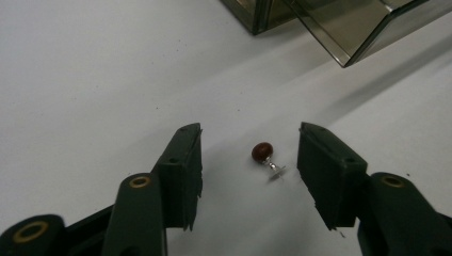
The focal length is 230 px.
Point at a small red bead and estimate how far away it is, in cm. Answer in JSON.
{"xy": [262, 150], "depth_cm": 11.4}
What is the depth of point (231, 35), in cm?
16.2
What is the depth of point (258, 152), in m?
0.114
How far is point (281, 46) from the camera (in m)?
0.159
